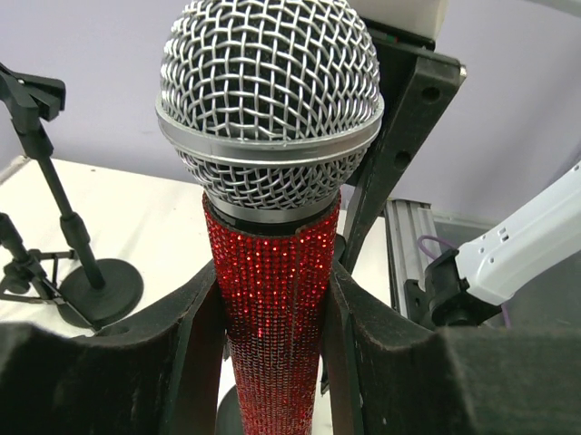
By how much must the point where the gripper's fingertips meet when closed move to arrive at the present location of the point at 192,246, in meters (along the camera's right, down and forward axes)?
(-0.160, 0.023, 0.435)

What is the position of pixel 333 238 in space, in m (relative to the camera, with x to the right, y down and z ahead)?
(0.012, 0.005, 0.101)

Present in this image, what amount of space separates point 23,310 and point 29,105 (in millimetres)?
321

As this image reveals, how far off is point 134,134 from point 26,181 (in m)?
0.211

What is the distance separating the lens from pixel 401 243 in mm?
647

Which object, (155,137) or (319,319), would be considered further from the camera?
(155,137)

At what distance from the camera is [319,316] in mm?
115

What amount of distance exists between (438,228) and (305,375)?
625 millimetres

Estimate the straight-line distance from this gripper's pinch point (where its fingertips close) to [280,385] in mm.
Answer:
46

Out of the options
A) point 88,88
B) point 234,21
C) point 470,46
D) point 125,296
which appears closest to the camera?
point 234,21

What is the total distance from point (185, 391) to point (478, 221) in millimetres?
758

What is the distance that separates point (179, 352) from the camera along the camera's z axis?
0.076 meters

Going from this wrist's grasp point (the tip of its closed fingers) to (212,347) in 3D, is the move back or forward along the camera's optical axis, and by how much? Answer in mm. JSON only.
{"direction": "back", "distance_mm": 44}

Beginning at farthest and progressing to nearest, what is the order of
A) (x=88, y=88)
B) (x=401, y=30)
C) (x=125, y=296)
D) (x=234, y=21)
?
(x=88, y=88), (x=125, y=296), (x=401, y=30), (x=234, y=21)

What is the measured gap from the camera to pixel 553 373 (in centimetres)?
3.1

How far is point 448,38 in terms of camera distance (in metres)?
0.517

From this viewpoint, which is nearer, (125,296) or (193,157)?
(193,157)

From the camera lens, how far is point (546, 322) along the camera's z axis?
0.552 meters

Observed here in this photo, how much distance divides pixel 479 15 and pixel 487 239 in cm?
32.9

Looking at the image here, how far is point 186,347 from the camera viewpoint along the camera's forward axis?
0.261 feet

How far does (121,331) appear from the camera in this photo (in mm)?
75

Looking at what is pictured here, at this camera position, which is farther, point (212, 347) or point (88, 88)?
point (88, 88)

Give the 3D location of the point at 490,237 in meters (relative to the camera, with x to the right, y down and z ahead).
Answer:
(0.214, 0.017, 0.383)

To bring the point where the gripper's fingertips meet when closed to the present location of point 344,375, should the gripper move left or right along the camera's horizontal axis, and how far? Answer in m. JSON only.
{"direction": "right", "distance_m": 0.018}

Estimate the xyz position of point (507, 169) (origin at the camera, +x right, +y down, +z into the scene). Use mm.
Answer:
(395, -96, 648)

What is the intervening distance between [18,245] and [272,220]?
1.417 feet

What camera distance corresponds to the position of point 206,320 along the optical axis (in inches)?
3.87
